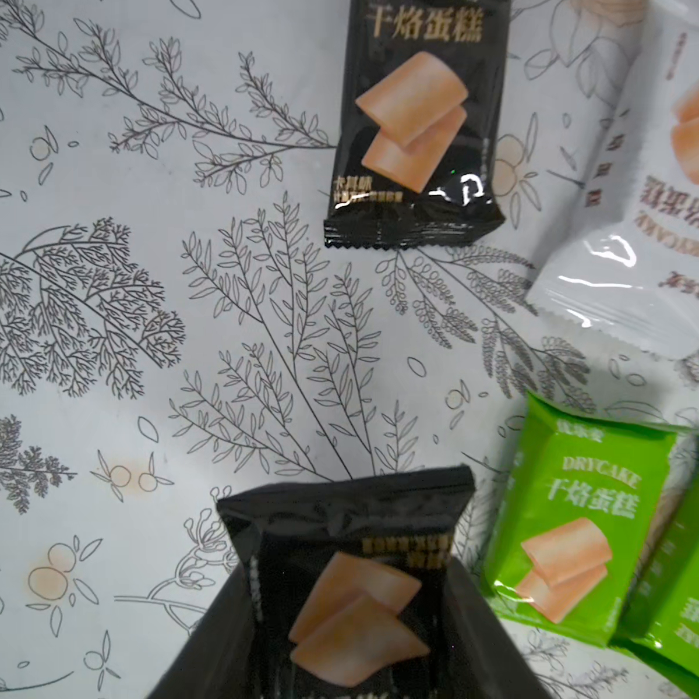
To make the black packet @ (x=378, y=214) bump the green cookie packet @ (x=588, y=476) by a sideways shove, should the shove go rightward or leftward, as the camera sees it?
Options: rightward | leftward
rightward
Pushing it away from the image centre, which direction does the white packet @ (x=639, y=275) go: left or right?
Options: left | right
right
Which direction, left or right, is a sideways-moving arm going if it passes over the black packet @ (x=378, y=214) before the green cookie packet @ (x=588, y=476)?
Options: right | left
right
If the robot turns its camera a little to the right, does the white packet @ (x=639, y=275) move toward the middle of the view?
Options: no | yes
yes
